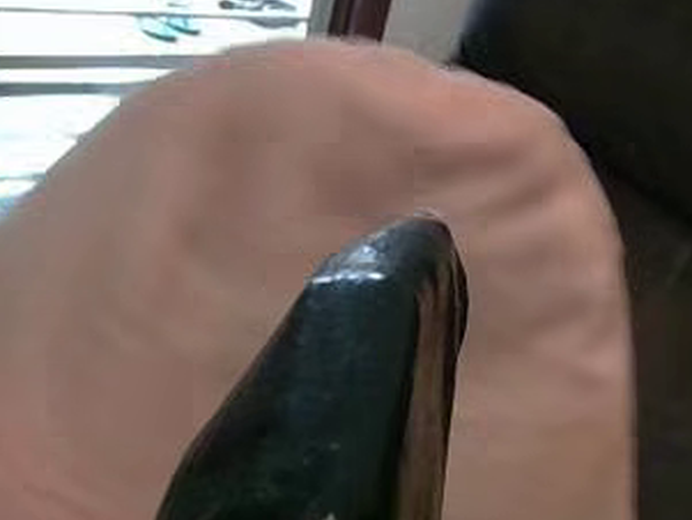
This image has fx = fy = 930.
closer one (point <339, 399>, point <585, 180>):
Point <339, 399>
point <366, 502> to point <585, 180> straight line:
4 inches
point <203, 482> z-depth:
2 inches
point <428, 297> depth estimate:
3 inches
